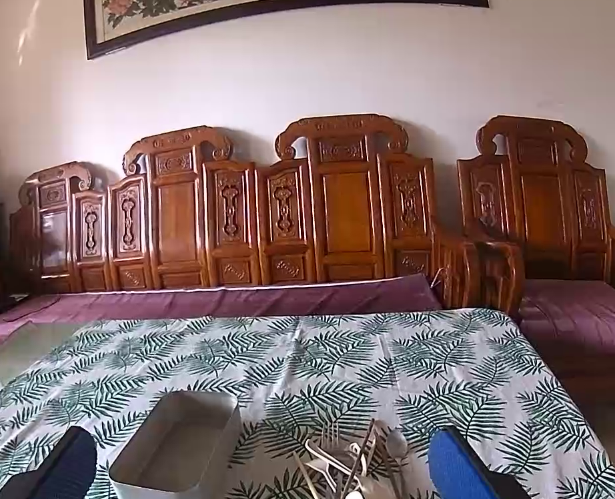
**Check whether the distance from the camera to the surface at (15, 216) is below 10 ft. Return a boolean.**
True

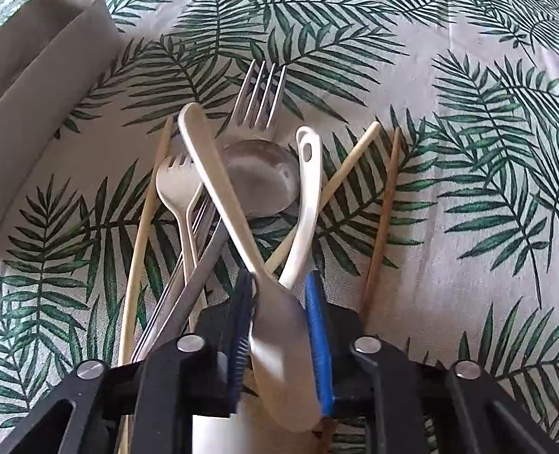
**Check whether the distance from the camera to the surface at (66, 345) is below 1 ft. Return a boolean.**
True

